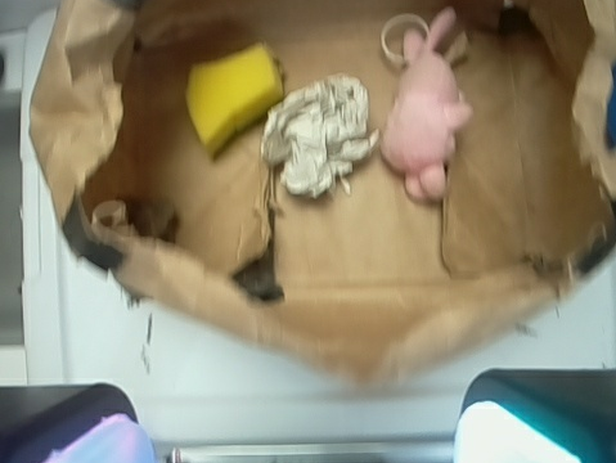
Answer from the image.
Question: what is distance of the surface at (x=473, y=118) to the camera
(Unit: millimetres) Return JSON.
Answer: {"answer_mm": 269}

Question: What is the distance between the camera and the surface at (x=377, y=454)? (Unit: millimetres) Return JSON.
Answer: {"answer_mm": 252}

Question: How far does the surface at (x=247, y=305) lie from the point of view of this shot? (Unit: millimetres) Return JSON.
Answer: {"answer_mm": 137}

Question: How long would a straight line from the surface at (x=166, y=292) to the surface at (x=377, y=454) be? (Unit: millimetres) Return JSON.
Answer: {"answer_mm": 183}

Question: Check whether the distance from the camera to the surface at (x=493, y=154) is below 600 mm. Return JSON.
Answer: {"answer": true}

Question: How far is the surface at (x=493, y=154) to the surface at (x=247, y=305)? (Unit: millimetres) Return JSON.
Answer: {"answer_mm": 201}

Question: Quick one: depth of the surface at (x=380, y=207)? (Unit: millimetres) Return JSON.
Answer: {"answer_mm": 262}

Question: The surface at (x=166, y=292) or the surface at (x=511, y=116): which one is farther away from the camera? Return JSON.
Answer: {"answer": "surface at (x=511, y=116)"}

